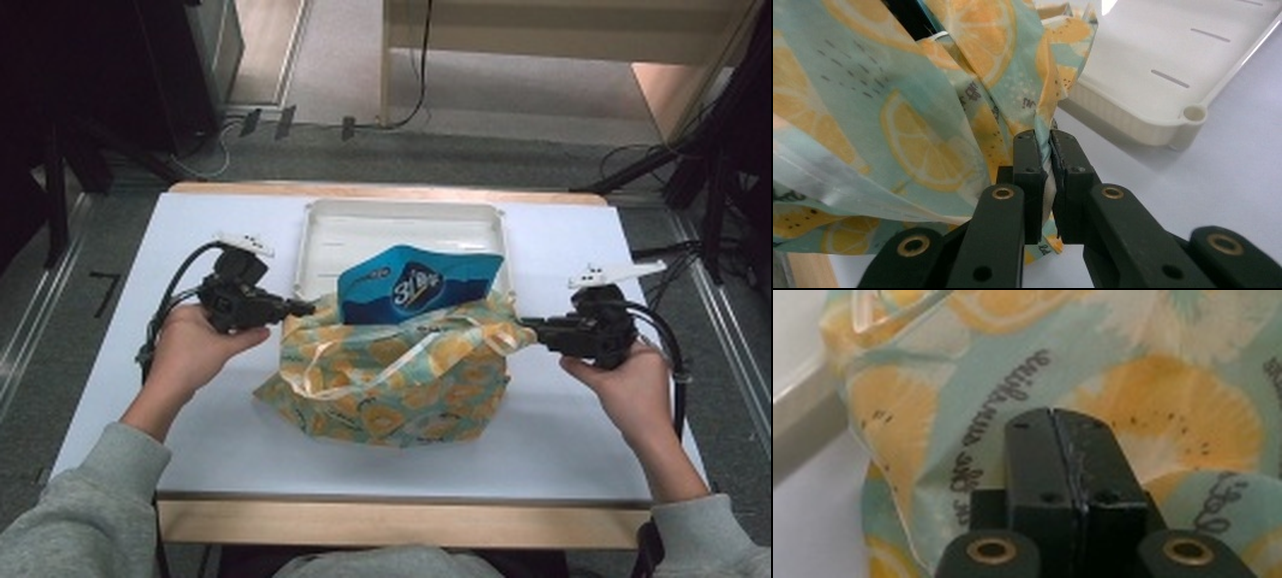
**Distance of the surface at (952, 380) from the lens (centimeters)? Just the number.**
12.4

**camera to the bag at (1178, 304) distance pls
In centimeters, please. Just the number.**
11.8

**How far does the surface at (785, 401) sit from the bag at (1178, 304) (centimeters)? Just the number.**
11.3

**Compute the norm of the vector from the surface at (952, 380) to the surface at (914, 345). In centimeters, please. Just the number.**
1.5

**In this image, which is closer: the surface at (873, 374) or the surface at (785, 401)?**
surface at (873, 374)

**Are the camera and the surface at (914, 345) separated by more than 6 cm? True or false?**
True.

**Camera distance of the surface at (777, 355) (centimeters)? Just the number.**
20.4

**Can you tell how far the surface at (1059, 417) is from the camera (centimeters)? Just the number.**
11.4

